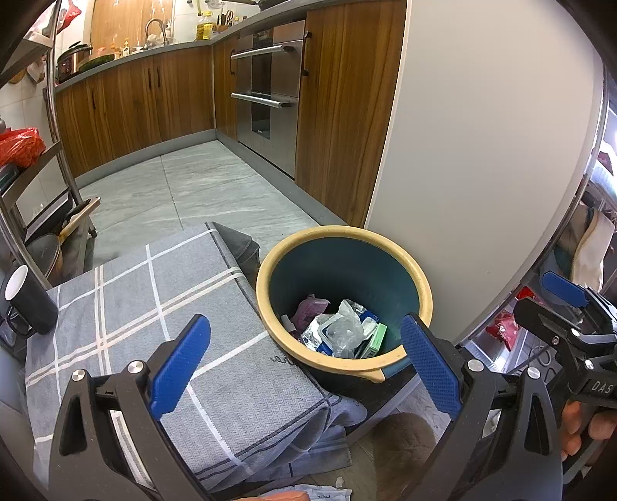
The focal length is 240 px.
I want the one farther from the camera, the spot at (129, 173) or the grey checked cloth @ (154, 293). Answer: the spot at (129, 173)
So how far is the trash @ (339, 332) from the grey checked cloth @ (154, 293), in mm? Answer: 326 mm
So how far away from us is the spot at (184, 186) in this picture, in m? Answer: 1.033 m
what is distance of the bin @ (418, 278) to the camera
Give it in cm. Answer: 34.6 cm
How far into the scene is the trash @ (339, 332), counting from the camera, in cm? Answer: 40.4 cm
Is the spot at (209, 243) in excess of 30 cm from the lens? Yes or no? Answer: yes
